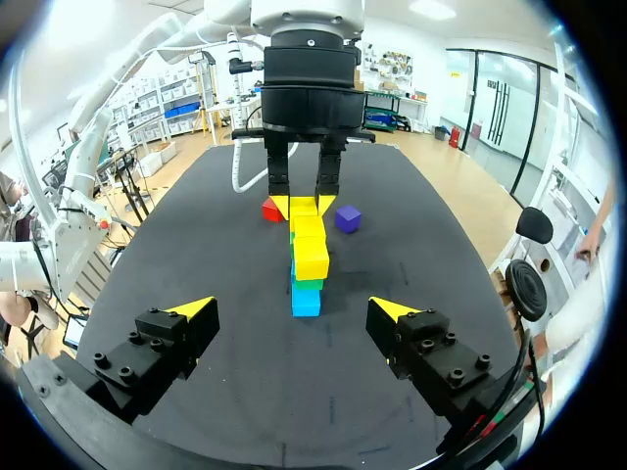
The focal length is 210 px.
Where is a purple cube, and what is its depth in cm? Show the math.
Pixel: (347, 215)
Opposite edges: (335, 219), (360, 219)
Apparent size = 360 - 335 = 25 px
Real size ≈ 4.0 cm
Depth = focal length * real size / apparent size = 210 * 4.0 / 25 = 33.6 cm
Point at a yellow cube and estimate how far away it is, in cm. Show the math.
Pixel: (310, 249)
Opposite edges: (311, 237), (311, 279)
Apparent size = 279 - 237 = 42 px
Real size ≈ 4.0 cm
Depth = focal length * real size / apparent size = 210 * 4.0 / 42 = 20.0 cm
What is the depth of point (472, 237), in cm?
133.5
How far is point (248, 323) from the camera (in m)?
0.22
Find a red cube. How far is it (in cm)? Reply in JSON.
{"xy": [270, 212], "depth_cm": 34.5}
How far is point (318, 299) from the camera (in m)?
0.21
